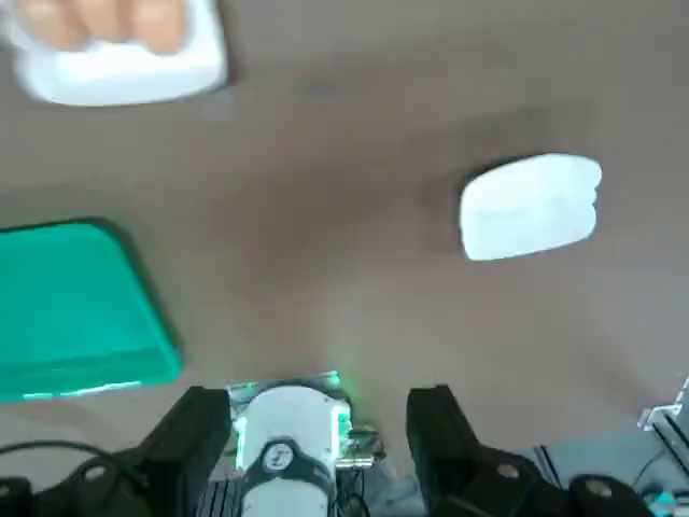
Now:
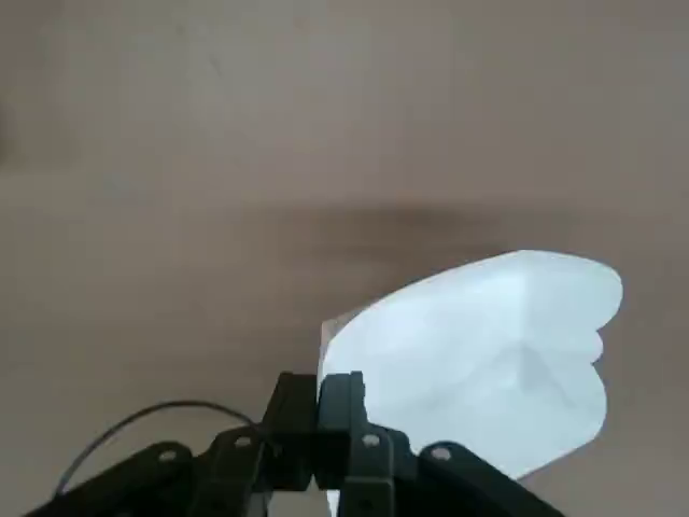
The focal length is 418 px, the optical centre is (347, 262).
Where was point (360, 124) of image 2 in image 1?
[470, 21]
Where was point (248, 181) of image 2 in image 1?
[402, 71]
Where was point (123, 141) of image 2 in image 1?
[326, 59]
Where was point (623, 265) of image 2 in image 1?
[634, 84]
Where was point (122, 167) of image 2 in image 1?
[326, 75]
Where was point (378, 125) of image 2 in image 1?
[481, 20]
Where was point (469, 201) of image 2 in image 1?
[538, 60]
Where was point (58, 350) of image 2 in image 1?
[292, 198]
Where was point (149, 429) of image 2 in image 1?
[347, 237]
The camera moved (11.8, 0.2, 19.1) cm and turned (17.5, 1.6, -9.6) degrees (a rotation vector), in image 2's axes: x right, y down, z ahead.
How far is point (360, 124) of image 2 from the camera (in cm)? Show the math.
In image 1: (470, 21)
Lens distortion: small
Corrected for the turn = (470, 21) rotated by (-17.5, -1.6, 9.6) degrees = (469, 190)
Disparity in x = 469 − 360 = 109 px
Pixels from centre = 469 − 347 = 122 px
Depth = (focal length × move right − pixels from centre × move ahead) / disparity = (418 × 11.8 − 122 × 19.1) / 109 = (4932.4 − 2330.2) / 109 = 2602.2 / 109 = 23.9 cm
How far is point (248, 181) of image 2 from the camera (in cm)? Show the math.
In image 1: (402, 71)
Lens distortion: small
Corrected for the turn = (402, 71) rotated by (-17.5, -1.6, 9.6) degrees = (404, 220)
Disparity in x = 404 − 248 = 156 px
Pixels from centre = 404 − 347 = 57 px
Depth = (focal length × move right − pixels from centre × move ahead) / disparity = (418 × 11.8 − 57 × 19.1) / 156 = (4932.4 − 1088.7) / 156 = 3843.7 / 156 = 24.6 cm
